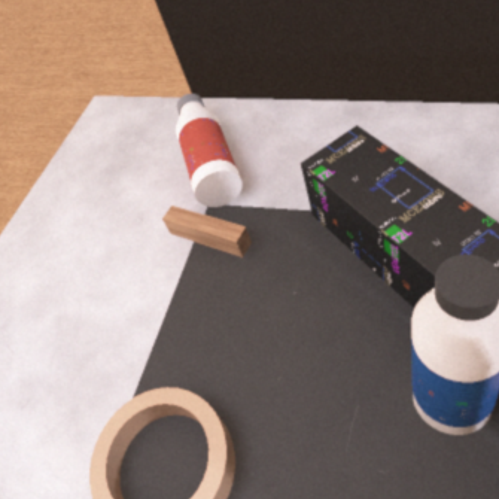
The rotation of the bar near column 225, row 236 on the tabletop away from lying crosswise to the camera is 28 degrees.
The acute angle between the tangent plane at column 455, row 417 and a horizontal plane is 90 degrees.
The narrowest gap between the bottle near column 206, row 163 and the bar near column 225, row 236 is 0.6 inches.
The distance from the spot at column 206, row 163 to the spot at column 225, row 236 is 3.0 inches.
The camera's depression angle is 52 degrees.
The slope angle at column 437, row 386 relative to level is 90 degrees.
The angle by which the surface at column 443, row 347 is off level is 67 degrees.
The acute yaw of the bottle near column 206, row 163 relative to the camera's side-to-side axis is 74 degrees.
